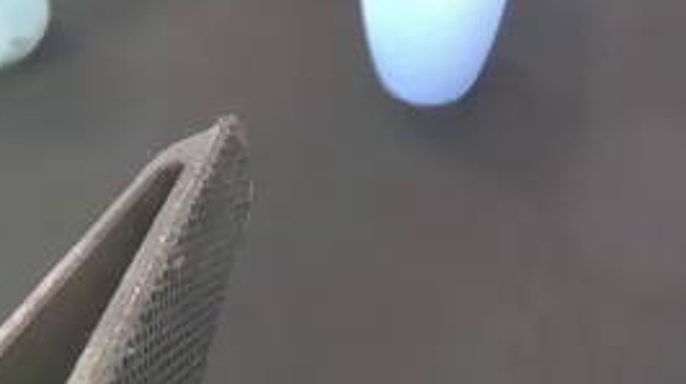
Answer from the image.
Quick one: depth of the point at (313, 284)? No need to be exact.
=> 38 centimeters
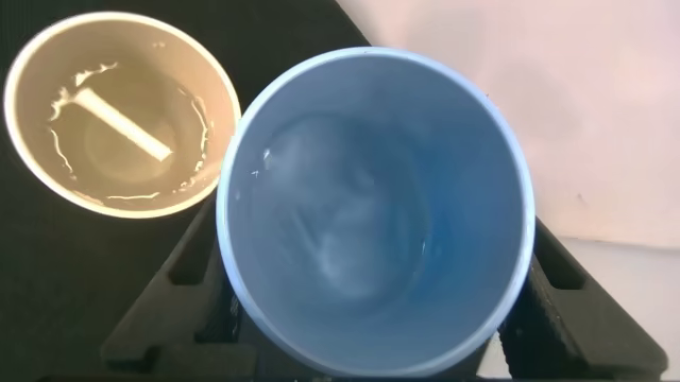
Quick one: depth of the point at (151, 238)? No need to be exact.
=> 23 centimeters
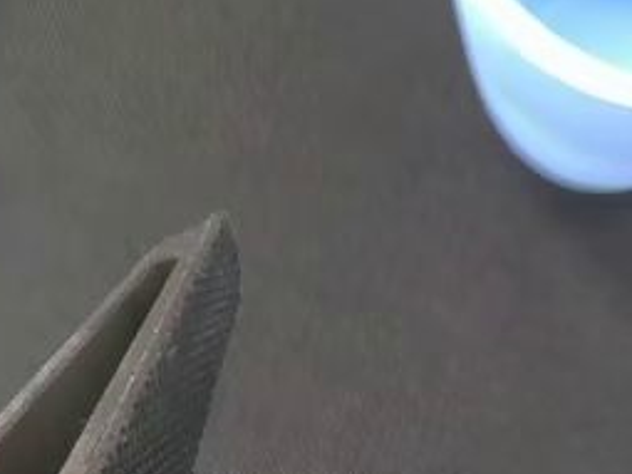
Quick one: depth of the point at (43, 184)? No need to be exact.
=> 24 centimeters
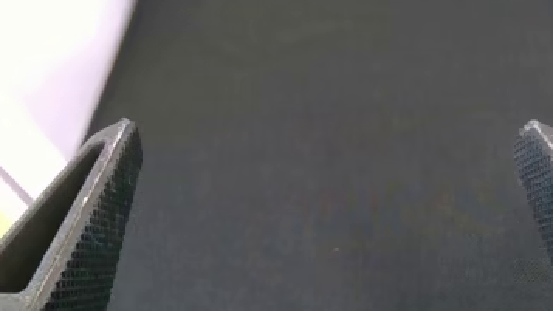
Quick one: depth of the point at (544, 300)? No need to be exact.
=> 37 centimeters
